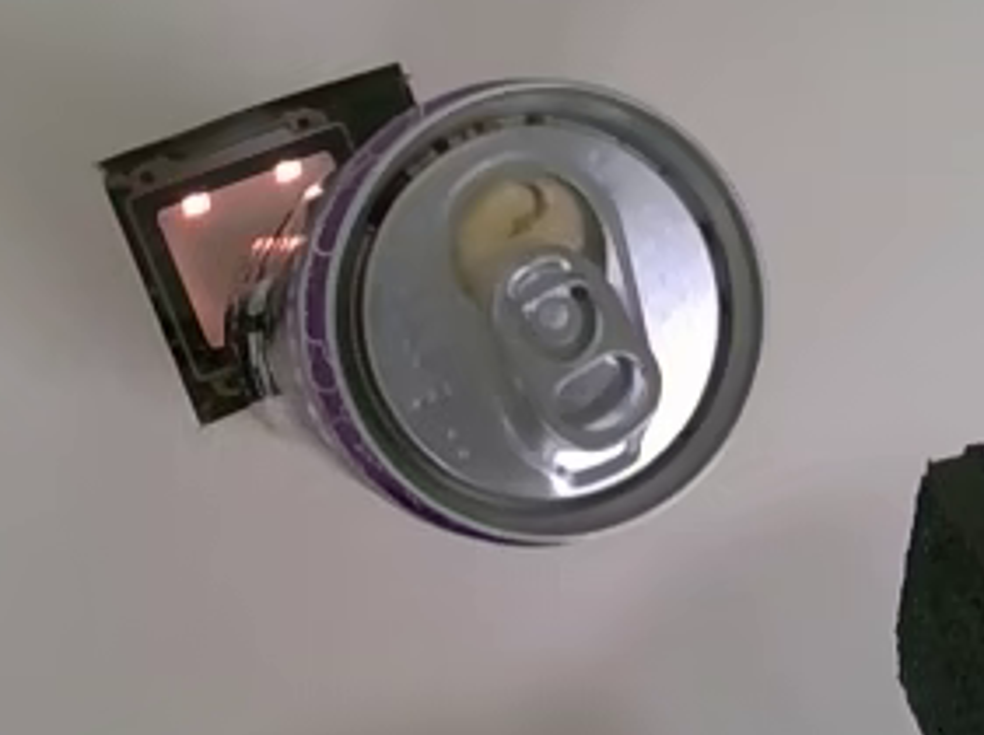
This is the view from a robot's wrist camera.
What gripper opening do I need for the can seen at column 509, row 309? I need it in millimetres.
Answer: roughly 56 millimetres
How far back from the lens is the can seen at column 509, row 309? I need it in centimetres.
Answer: The depth is 15.9 centimetres.
